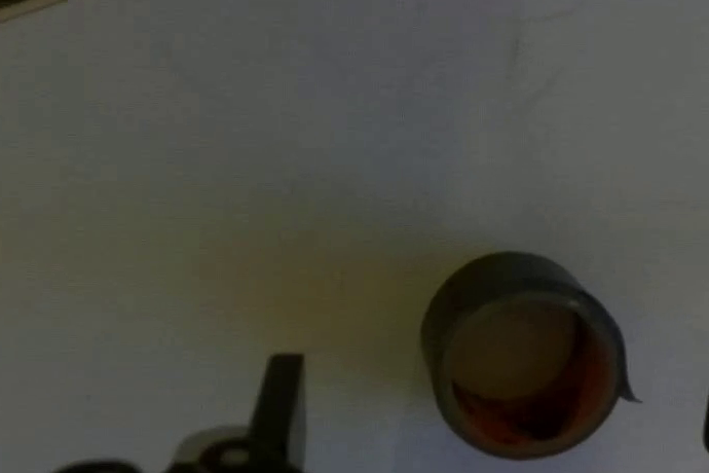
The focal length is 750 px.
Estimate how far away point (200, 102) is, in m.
0.186
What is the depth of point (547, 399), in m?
0.206
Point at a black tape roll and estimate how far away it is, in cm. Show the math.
Pixel: (525, 408)
Endpoints: (498, 253), (551, 453)
Apparent size = √((551 − 498)² + (453 − 253)²) = 207 px
Physical size ≈ 5.2 cm
Depth = focal length × physical size / apparent size = 750 × 5.2 / 207 = 18.8 cm
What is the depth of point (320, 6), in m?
0.181
